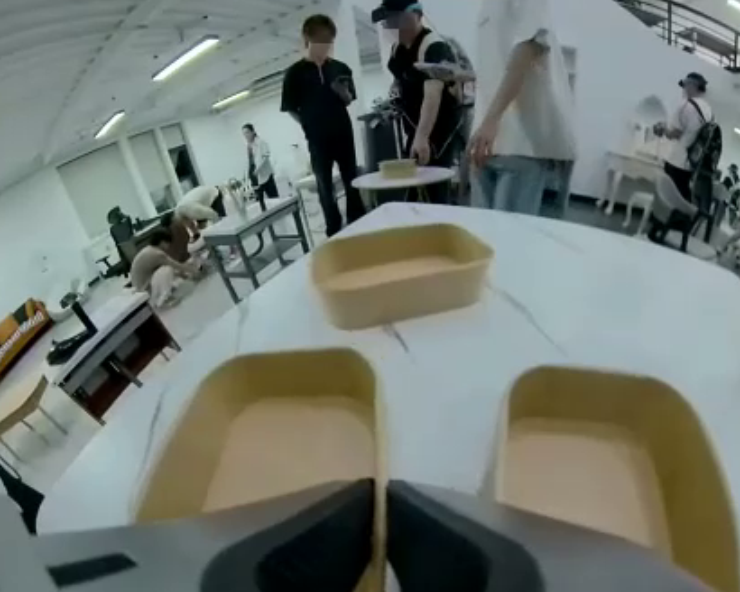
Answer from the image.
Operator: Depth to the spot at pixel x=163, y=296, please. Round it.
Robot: 2.48 metres
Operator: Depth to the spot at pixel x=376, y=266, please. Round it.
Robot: 0.32 metres
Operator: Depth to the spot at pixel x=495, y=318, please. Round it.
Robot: 0.23 metres
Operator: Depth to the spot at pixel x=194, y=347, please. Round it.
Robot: 0.25 metres
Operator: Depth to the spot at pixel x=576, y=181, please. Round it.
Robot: 2.76 metres
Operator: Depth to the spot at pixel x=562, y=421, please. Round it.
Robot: 0.13 metres
